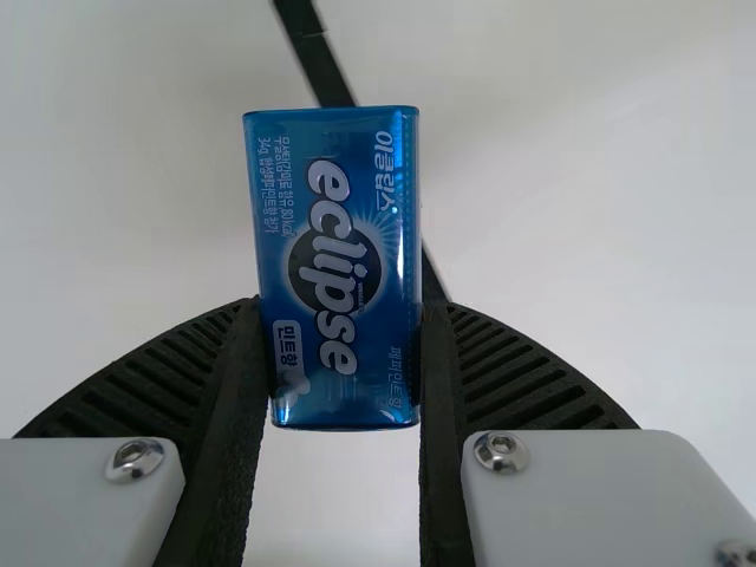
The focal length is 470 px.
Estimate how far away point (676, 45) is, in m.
0.215
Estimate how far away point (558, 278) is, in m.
0.233
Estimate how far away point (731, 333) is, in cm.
22.4
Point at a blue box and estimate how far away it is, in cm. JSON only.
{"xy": [332, 170], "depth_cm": 9.7}
